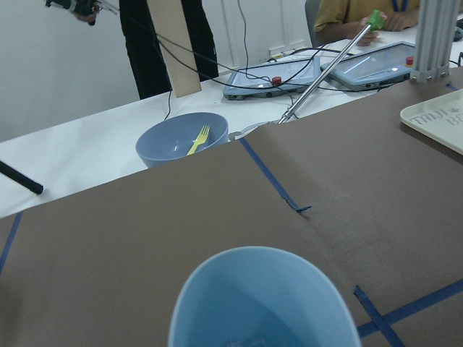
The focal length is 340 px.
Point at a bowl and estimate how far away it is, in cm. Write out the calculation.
Pixel: (166, 142)
Opposite edges: (136, 151), (226, 121)
Apparent size = √((226 − 136)² + (151 − 121)²) = 95 px
Real size ≈ 19.7 cm
Distance = focal length × real size / apparent size = 340 × 19.7 / 95 = 70.5 cm
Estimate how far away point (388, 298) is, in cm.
31.5
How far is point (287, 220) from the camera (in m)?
0.423
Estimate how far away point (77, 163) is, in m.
0.896
